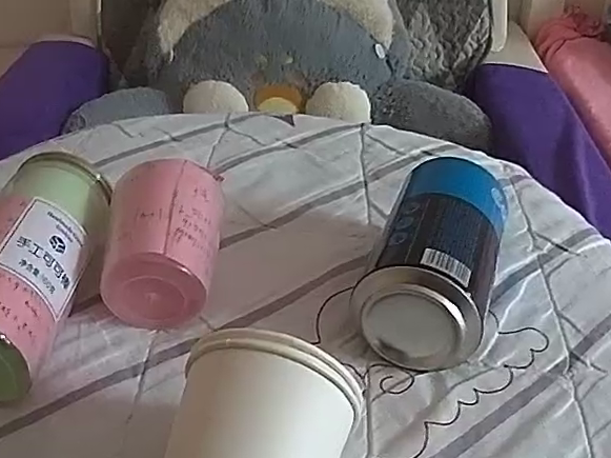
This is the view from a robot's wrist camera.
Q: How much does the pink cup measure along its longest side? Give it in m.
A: 0.090
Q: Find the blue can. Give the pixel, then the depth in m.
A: (431, 265), 0.277 metres
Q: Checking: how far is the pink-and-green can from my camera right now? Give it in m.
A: 0.285
